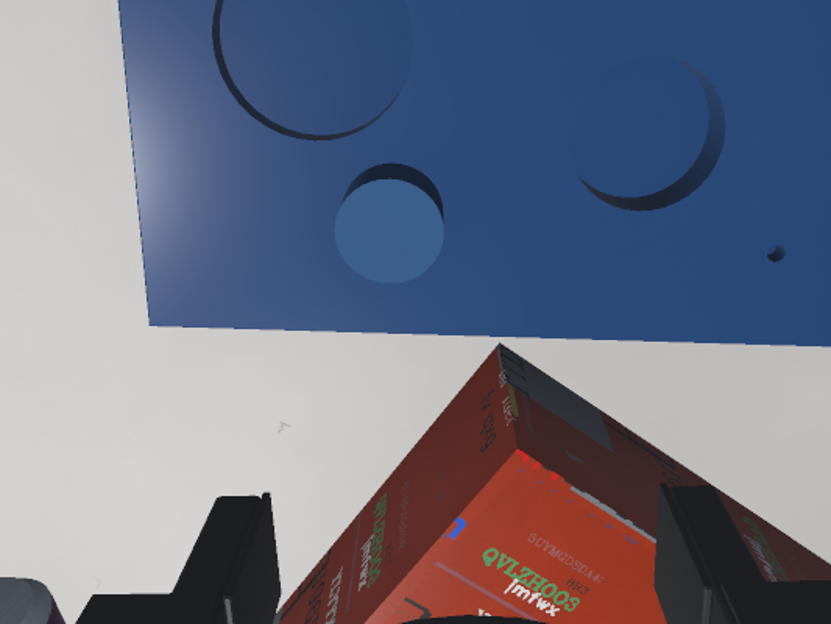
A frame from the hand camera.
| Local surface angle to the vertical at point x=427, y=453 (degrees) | 0 |
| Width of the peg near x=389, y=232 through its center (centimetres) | 2.6 |
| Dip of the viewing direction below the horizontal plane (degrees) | 67 |
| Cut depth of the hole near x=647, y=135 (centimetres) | 1.3 |
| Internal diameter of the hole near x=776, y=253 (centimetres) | 0.5 |
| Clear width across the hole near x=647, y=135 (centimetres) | 3.8 |
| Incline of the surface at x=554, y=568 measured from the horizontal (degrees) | 0 |
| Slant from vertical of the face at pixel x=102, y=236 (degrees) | 90 |
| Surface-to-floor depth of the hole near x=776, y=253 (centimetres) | 0.6 |
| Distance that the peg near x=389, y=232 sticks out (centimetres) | 1.6 |
